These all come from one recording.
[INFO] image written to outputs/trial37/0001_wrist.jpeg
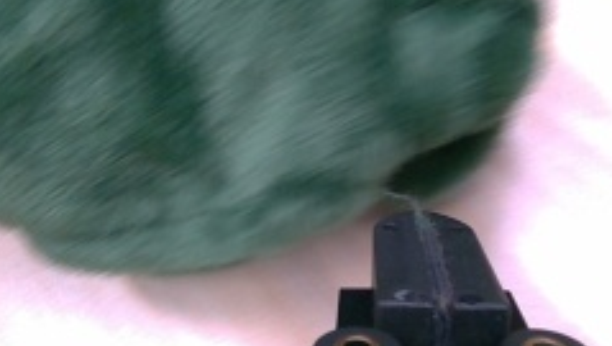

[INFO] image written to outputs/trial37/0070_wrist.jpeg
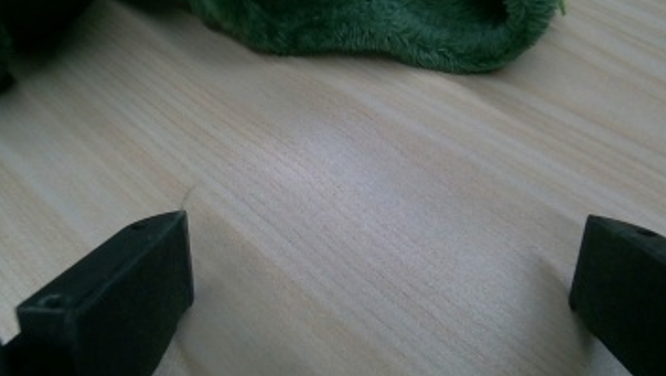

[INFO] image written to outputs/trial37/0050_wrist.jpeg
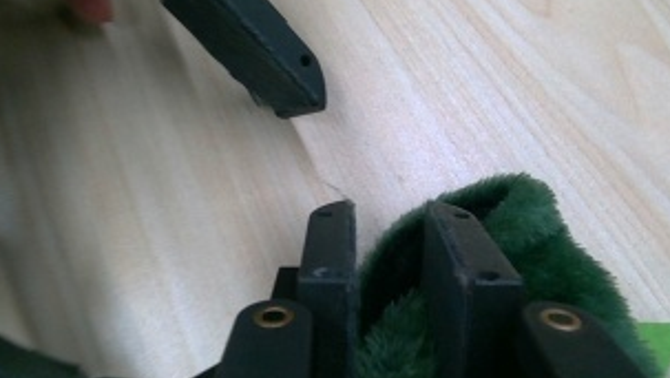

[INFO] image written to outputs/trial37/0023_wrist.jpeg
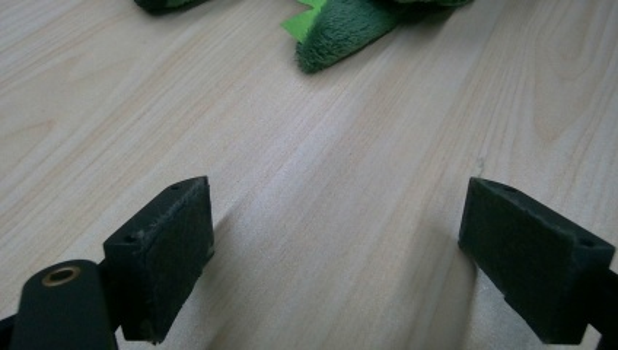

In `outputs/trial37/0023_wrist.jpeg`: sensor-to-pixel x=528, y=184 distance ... 11.3 centimetres
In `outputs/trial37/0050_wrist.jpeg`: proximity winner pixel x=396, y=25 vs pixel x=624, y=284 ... pixel x=624, y=284
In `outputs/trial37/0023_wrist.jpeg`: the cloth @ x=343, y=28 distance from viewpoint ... 13.0 centimetres
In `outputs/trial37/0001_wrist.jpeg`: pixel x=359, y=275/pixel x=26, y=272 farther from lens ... pixel x=26, y=272
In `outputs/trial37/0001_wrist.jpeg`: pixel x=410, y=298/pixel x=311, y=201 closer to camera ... pixel x=410, y=298
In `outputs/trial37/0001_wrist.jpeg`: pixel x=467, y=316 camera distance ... 7.2 centimetres
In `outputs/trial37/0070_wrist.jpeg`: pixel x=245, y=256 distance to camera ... 10.3 centimetres
